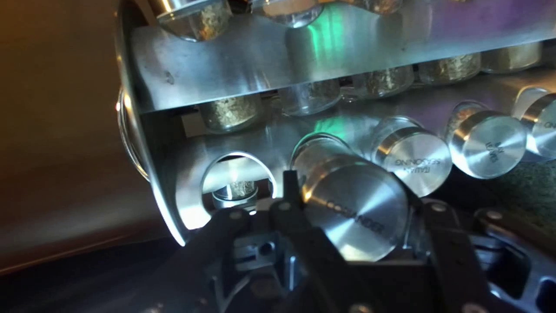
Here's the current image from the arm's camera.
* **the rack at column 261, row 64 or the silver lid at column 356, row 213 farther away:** the rack
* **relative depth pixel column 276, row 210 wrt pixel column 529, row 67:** -0.125 metres
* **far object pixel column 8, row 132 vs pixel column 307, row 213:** pixel column 8, row 132
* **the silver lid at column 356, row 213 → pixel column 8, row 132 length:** 0.612 metres
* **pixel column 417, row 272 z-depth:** 0.092 metres
